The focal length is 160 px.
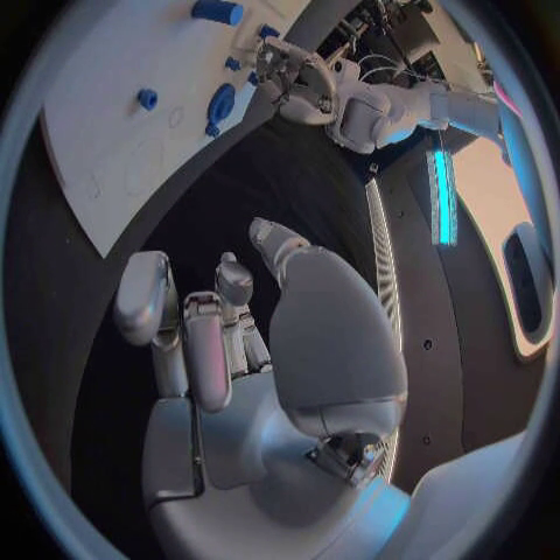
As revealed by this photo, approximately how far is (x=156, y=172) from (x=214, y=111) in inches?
4.58

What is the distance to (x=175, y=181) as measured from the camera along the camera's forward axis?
24.1 centimetres

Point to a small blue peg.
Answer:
[147, 100]

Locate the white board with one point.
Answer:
[105, 128]

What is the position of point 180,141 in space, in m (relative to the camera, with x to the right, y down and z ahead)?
(-0.140, -0.162, 0.171)

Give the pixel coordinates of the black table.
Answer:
(280,174)

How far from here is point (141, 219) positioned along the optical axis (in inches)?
7.60

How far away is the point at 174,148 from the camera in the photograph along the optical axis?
0.552 feet

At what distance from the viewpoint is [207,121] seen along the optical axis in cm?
19.9

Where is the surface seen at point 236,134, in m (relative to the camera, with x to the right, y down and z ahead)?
(-0.117, -0.344, 0.381)

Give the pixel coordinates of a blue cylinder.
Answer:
(218, 13)

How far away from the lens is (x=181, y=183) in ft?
0.89

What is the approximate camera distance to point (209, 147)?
0.29m

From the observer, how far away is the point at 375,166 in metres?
2.31

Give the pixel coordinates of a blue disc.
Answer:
[221,103]

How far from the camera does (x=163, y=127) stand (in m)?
0.12
